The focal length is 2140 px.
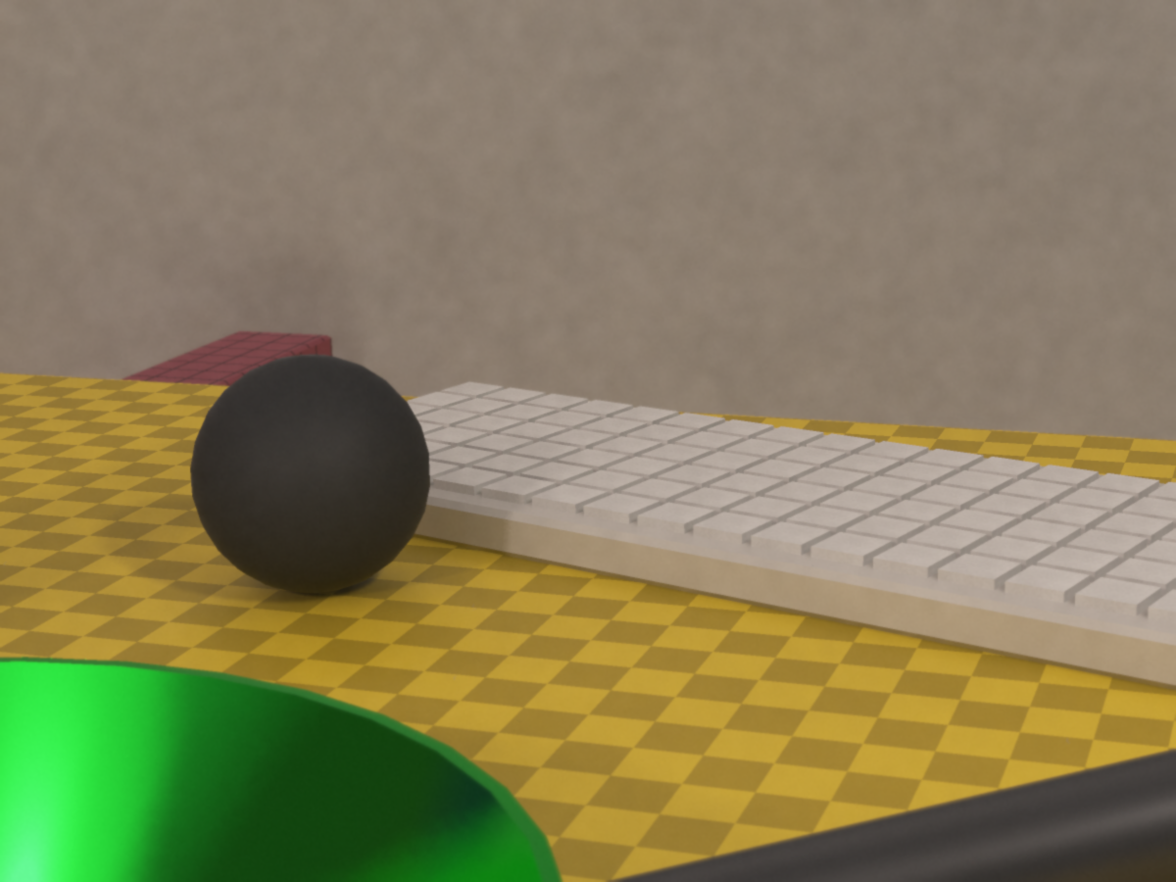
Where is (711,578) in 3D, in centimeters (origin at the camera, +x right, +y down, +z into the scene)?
(3.4, 3.8, 58.7)

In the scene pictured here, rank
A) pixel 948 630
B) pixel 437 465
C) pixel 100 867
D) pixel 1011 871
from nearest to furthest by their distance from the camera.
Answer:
pixel 1011 871 → pixel 100 867 → pixel 948 630 → pixel 437 465

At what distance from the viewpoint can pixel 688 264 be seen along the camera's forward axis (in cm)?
270.6

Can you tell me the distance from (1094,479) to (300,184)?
6.933 ft

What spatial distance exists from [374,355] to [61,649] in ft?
7.120

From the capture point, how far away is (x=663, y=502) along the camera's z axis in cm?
62.7

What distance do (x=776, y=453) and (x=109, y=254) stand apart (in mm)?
2122

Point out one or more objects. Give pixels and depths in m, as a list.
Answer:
- ball (310, 473): 0.566 m

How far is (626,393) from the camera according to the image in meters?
2.745

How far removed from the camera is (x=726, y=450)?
679 millimetres

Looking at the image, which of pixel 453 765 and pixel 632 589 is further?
pixel 632 589

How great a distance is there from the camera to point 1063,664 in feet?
1.736

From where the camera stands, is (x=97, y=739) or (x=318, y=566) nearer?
(x=97, y=739)

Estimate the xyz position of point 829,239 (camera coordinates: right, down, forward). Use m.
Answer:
(0.306, -0.255, 2.704)

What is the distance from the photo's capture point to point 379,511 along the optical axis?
1.886 feet

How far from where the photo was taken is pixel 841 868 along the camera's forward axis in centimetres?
31.1

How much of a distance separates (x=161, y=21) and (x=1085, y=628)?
225.4 centimetres

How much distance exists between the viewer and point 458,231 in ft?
8.811
